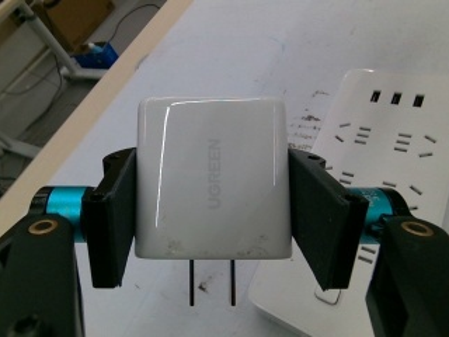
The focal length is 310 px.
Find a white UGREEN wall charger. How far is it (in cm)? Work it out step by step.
Location: (212, 174)
Opposite edges: (213, 100), (213, 259)
Span in the image = 259 - 100 = 159 px
Actual span ≈ 4.7 cm
Depth = focal length · actual span / span in the image = 310 · 4.7 / 159 = 9.2 cm
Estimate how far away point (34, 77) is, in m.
2.249
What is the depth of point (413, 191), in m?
0.190
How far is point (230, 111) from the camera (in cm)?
9.3
